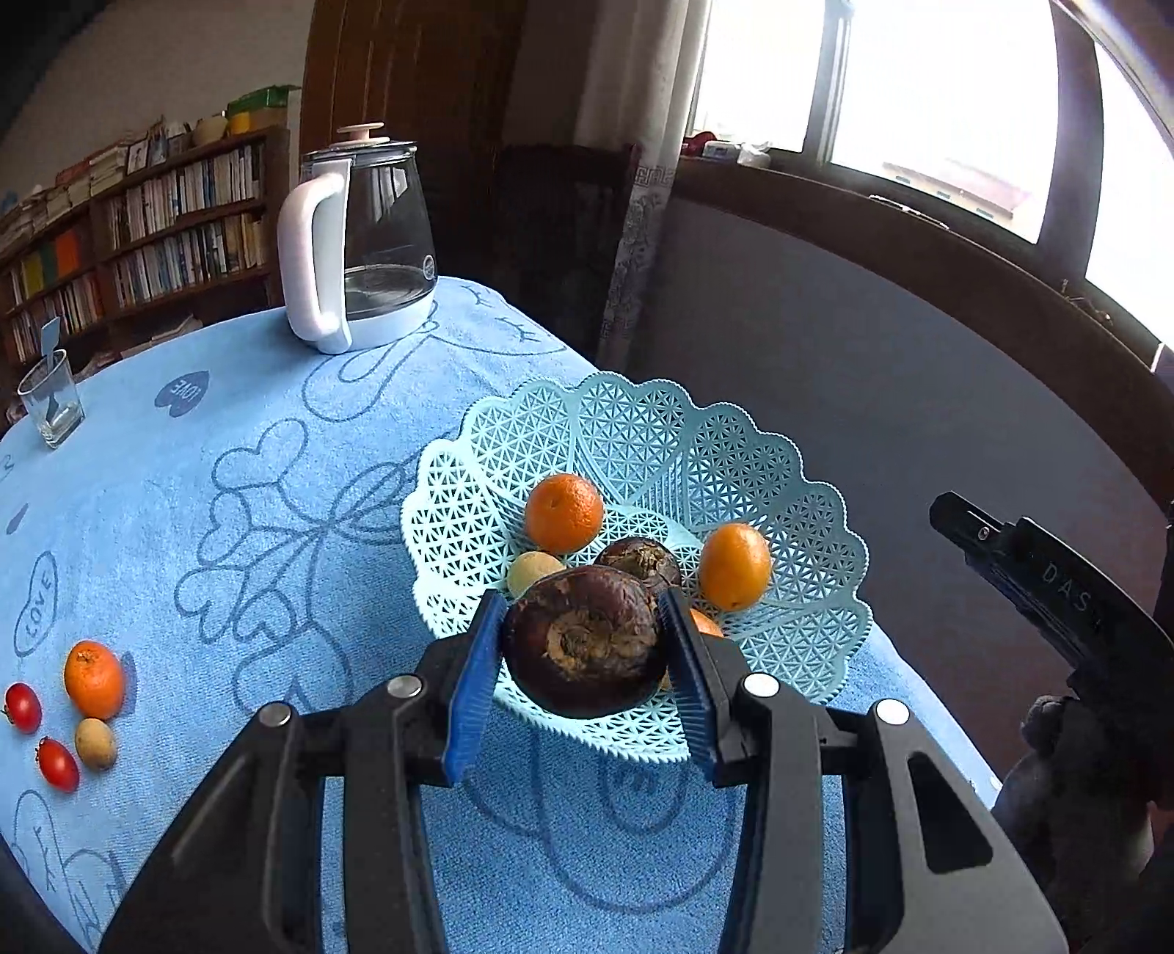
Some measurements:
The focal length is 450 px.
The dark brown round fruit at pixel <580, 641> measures 3.6 centimetres across.
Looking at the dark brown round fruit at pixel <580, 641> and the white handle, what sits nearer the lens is the dark brown round fruit.
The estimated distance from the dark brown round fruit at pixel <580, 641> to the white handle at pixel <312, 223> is 34.8 centimetres.
